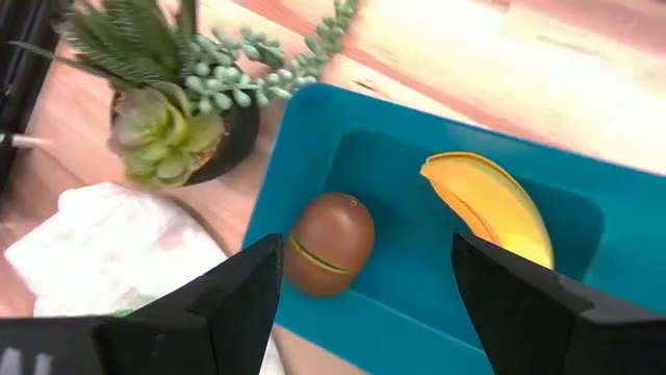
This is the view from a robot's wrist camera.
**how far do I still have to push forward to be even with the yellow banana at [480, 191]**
7.1 cm

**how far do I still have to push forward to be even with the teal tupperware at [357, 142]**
13.3 cm

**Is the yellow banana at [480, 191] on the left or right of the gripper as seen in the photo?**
right

